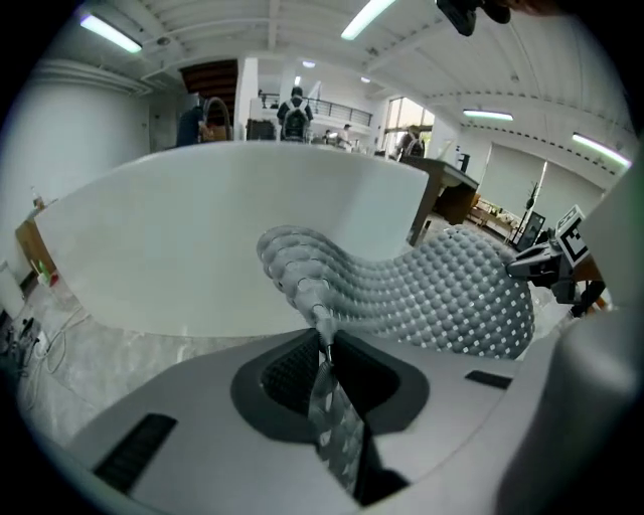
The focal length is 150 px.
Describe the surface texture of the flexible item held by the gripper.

Rows of small raised bumps

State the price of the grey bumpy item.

Can't tell from the photo

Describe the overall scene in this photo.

A gripper holds a flexible grey item with a bumpy surface in front of a large white surface. Behind it is a bright indoor space with white walls, ceiling lights and a few people in the background. Cables and other equipment are visible around the sides.

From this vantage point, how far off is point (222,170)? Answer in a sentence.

Point (222,170) sits about 211 millimetres away.

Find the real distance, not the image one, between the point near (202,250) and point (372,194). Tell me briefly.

Just about 389 millimetres.

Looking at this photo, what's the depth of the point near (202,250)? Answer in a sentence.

The depth is 277 millimetres.

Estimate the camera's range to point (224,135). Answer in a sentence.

I'd say 2006 millimetres.

